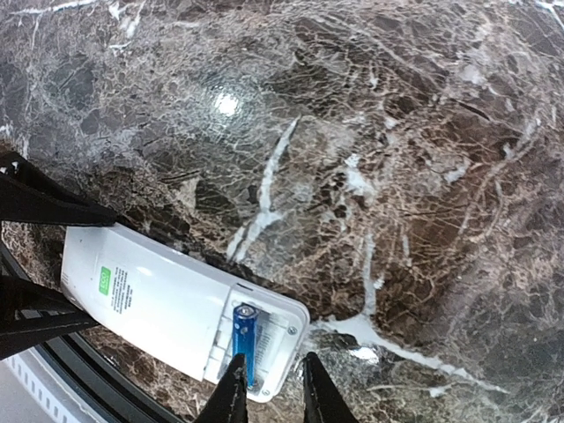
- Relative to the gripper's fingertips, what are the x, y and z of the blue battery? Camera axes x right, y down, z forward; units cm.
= (-1.2, -1.0, 2.4)
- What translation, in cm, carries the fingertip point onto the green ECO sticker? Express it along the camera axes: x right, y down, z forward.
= (-8.4, -2.1, 4.0)
